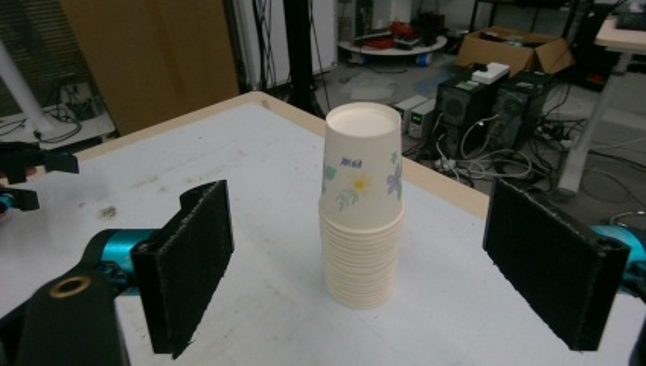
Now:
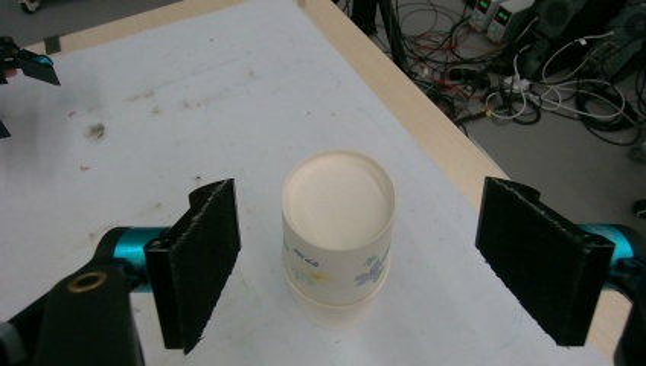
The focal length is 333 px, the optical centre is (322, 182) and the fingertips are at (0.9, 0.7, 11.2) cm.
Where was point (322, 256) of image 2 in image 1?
[362, 149]
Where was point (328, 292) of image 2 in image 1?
[370, 205]
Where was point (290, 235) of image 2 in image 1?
[334, 140]
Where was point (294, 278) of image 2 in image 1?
[339, 209]
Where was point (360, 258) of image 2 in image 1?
[388, 150]
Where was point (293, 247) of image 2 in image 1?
[340, 158]
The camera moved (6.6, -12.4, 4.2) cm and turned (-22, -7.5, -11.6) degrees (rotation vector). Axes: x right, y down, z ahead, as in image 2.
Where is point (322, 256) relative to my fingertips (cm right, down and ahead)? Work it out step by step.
Match in image 1: (362, 149)
Lens distortion: small
Without the rotation = (362, 149) rotated by (22, 7.5, 11.6) degrees = (436, 21)
Disparity in y = 21 − 256 = -235 px
Pixels from centre = 21 − 182 = -161 px
Depth = (focal length × move down − pixels from centre × move ahead) ÷ disparity = (333 × (-12.4) − (-161) × 4.2) ÷ (-235) = (-4129.2 − (-676.2)) ÷ (-235) = -3453 ÷ (-235) = 14.7 cm
Right of the camera = (x − centre x) × depth ÷ focal length = (322 − 322) × 14.7 ÷ 333 = 0.0 cm
Down from the camera = (y − centre y) × depth ÷ focal length = (256 − 182) × 14.7 ÷ 333 = 3.3 cm
Offset = (right, down, depth) − fingertips = (0.0, 3.3, 14.7) − (0.9, 0.7, 11.2) = (-0.9, 2.6, 3.5) cm
Between the fingers? no
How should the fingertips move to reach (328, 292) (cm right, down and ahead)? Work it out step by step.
Match in image 1: (370, 205)
Lens distortion: small
Without the rotation = (370, 205) rotated by (22, 7.5, 11.6) degrees = (427, 88)
Disparity in y = 88 − 292 = -204 px
Pixels from centre = 88 − 182 = -94 px
Depth = (focal length × move down − pixels from centre × move ahead) ÷ disparity = (333 × (-12.4) − (-94) × 4.2) ÷ (-204) = (-4129.2 − (-394.8)) ÷ (-204) = -3734.4 ÷ (-204) = 18.3 cm
Right of the camera = (x − centre x) × depth ÷ focal length = (328 − 322) × 18.3 ÷ 333 = 0.3 cm
Down from the camera = (y − centre y) × depth ÷ focal length = (292 − 182) × 18.3 ÷ 333 = 6.0 cm
Offset = (right, down, depth) − fingertips = (0.3, 6.0, 18.3) − (0.9, 0.7, 11.2) = (-0.6, 5.3, 7.1) cm
Between the fingers? no
